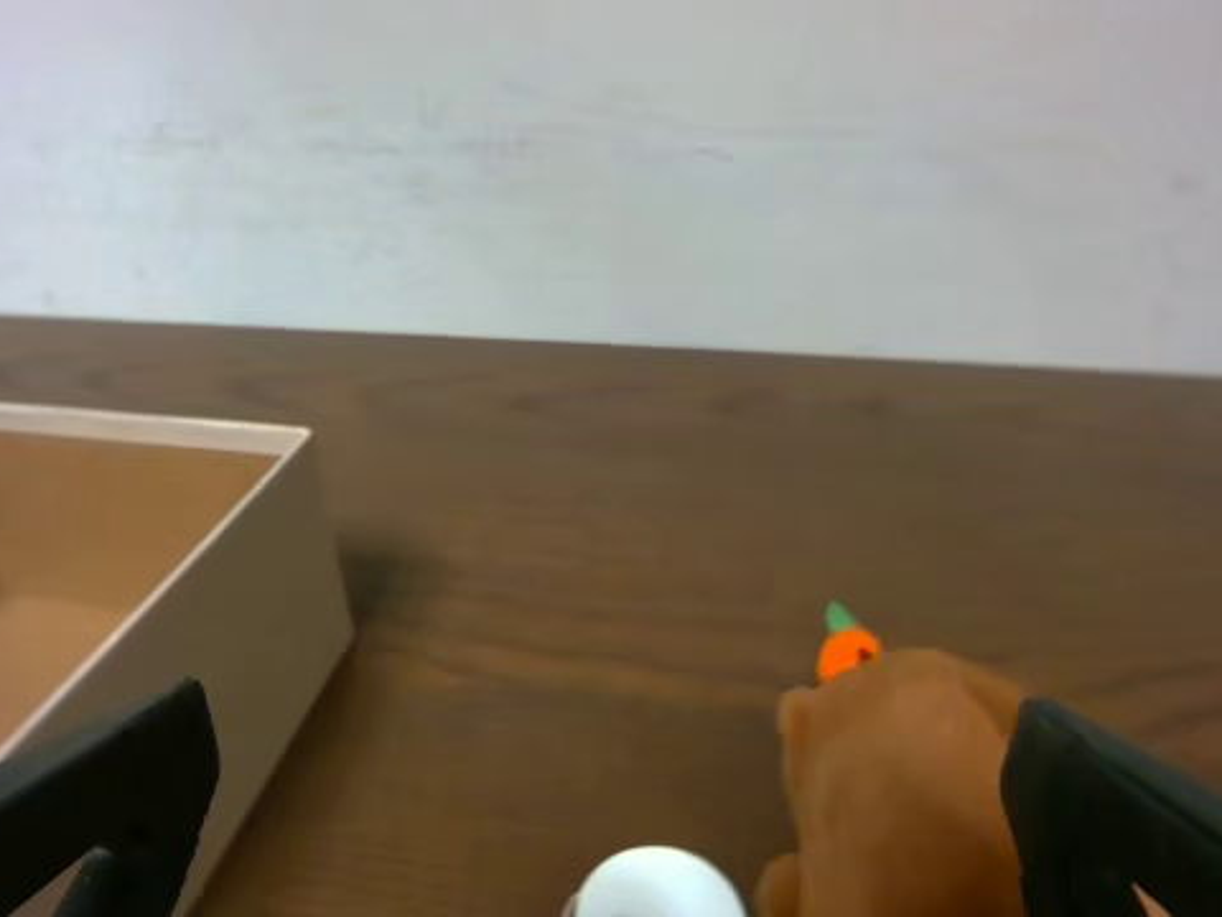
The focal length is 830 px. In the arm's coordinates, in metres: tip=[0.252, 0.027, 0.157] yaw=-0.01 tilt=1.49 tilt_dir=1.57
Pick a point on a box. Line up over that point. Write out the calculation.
Box: at (59, 559)
Going straight down, the gripper lands: below the image
Gap right in the image ≈ -0.243 m
Gap up in the image ≈ 0.218 m
Image right, in the arm's axes = (cos(yaw), sin(yaw)) = (cos(-0.01), sin(-0.01)) = (1.000, -0.010)
Image up, in the arm's axes = (-sin(yaw), cos(yaw)) = (0.010, 1.000)
Move = gap right · image right + gap up · image up = -0.243 · (1.000, -0.010) + 0.218 · (0.010, 1.000) = (-0.241, 0.220) m
Goal = tip + move = (0.252, 0.027) + (-0.241, 0.220) = (0.011, 0.247) m
Length of the move = √((-0.241)² + 0.220²) = 0.326 m
Lined up to begin with (within 0.02 m)? 0.326 ≥ 0.02, so no
